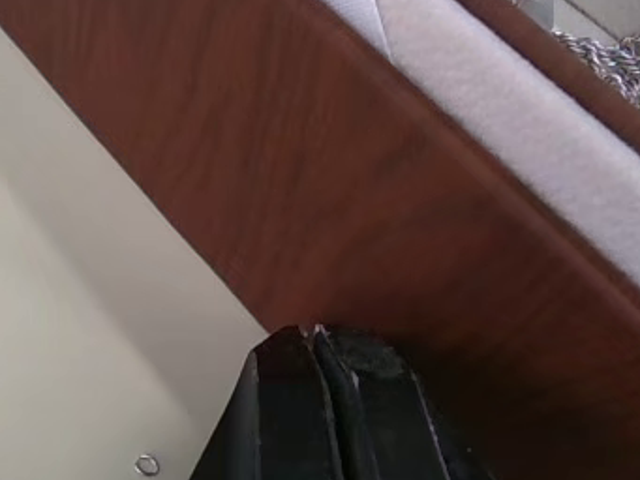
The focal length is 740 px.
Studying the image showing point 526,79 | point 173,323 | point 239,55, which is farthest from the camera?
point 173,323

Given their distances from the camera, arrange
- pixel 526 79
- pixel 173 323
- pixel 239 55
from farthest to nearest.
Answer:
pixel 173 323, pixel 239 55, pixel 526 79

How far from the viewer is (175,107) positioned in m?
0.105

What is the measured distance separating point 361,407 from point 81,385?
0.160 ft

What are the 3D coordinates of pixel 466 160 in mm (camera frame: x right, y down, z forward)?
(14, -7, 72)

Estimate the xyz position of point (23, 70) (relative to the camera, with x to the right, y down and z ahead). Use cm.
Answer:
(-5.3, -3.1, 13.1)

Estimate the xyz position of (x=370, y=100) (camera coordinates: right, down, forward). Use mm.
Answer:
(5, -14, 79)

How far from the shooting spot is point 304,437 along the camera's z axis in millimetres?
67

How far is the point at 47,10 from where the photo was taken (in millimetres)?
118

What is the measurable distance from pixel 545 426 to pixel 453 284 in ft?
0.058

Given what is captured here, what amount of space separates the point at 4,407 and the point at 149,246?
34 millimetres

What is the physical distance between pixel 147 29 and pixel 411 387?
0.195 ft

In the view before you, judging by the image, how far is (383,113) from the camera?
0.255ft

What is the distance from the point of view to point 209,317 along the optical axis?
0.373ft

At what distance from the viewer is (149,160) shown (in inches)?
4.59

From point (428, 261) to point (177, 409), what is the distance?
0.045 metres

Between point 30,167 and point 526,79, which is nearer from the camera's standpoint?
point 526,79

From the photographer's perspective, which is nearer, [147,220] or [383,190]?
[383,190]

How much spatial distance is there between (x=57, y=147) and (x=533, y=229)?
0.084 metres

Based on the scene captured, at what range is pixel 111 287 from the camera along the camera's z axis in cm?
11.2

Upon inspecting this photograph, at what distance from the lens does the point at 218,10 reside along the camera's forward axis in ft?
0.291

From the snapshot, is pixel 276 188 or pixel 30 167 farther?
pixel 30 167

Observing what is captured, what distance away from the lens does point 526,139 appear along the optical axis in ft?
0.237
